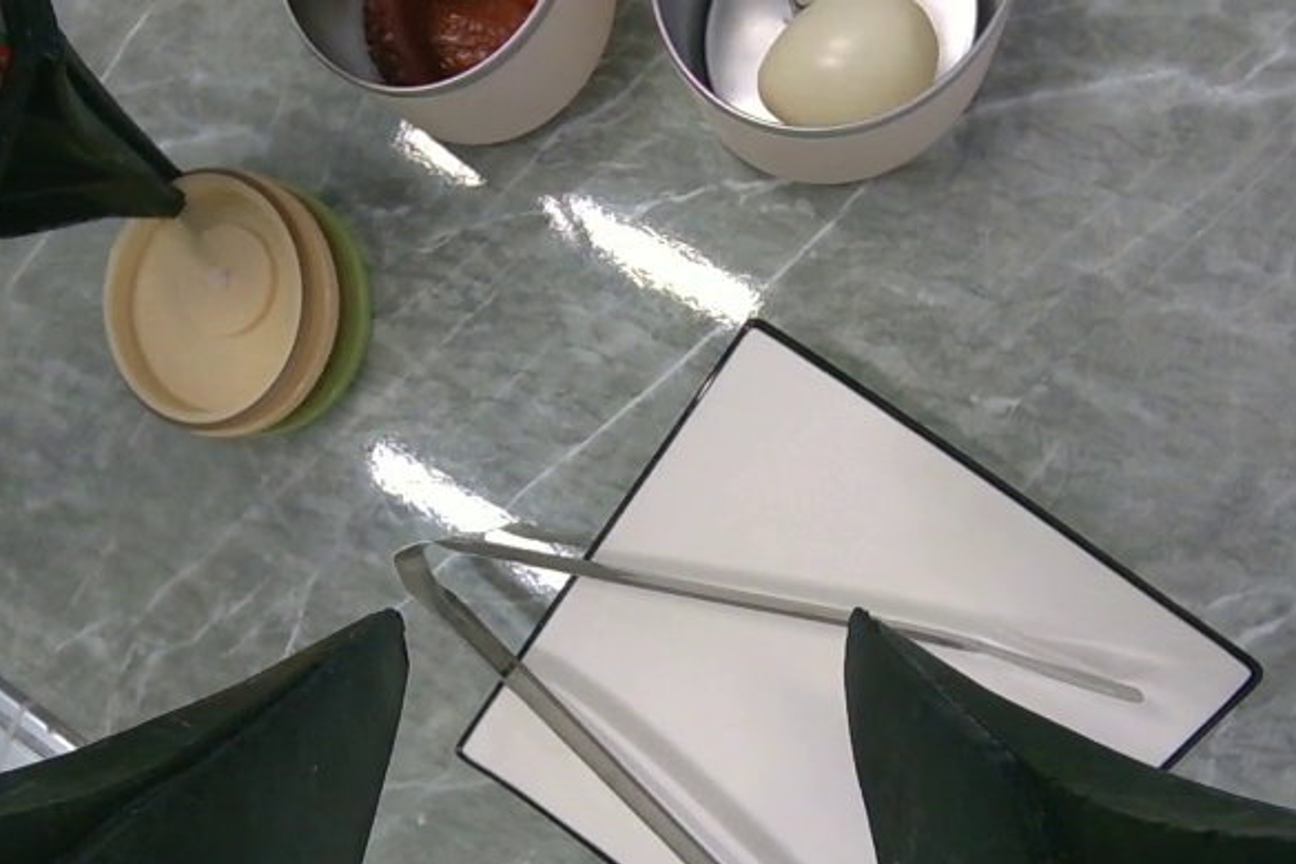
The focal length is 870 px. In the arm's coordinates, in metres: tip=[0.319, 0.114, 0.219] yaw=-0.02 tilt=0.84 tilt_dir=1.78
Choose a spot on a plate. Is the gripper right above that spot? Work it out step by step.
Plate: pixel (856, 488)
Where the gripper would land: (766, 545)
Offset right in the picture ~ 0.034 m
Offset up in the picture ~ 0.023 m
Picture right, in the arm's axes = (cos(yaw), sin(yaw)) = (cos(-0.02), sin(-0.02)) = (1.000, -0.020)
Picture up, in the arm's axes = (-sin(yaw), cos(yaw)) = (0.020, 1.000)
Move = offset right * picture right + offset up * picture up = 0.034 * (1.000, -0.020) + 0.023 * (0.020, 1.000) = (0.034, 0.022) m
Target = tip + move = (0.319, 0.114) + (0.034, 0.022) = (0.353, 0.136) m
Distance to move = sqrt(0.034**2 + 0.022**2) = 0.040 m
Lined up (within 0.02 m)? 0.040 >= 0.02, so no
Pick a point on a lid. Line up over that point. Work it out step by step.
Lid: pixel (213, 300)
Where the gripper would land: (766, 545)
Offset right in the picture ~ -0.237 m
Offset up in the picture ~ 0.102 m
Picture right, in the arm's axes = (cos(yaw), sin(yaw)) = (cos(-0.02), sin(-0.02)) = (1.000, -0.020)
Picture up, in the arm's axes = (-sin(yaw), cos(yaw)) = (0.020, 1.000)
Move = offset right * picture right + offset up * picture up = -0.237 * (1.000, -0.020) + 0.102 * (0.020, 1.000) = (-0.235, 0.107) m
Target = tip + move = (0.319, 0.114) + (-0.235, 0.107) = (0.084, 0.221) m
Distance to move = sqrt((-0.235)**2 + 0.107**2) = 0.258 m
Lined up before the move (within 0.02 m)? 0.258 >= 0.02, so no
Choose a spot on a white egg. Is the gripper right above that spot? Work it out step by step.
White egg: pixel (847, 54)
Where the gripper would land: (766, 545)
Offset right in the picture ~ 0.030 m
Offset up in the picture ~ 0.168 m
Picture right, in the arm's axes = (cos(yaw), sin(yaw)) = (cos(-0.02), sin(-0.02)) = (1.000, -0.020)
Picture up, in the arm's axes = (-sin(yaw), cos(yaw)) = (0.020, 1.000)
Move = offset right * picture right + offset up * picture up = 0.030 * (1.000, -0.020) + 0.168 * (0.020, 1.000) = (0.033, 0.167) m
Target = tip + move = (0.319, 0.114) + (0.033, 0.167) = (0.352, 0.281) m
Distance to move = sqrt(0.033**2 + 0.167**2) = 0.170 m
Lined up (within 0.02 m)? 0.170 >= 0.02, so no
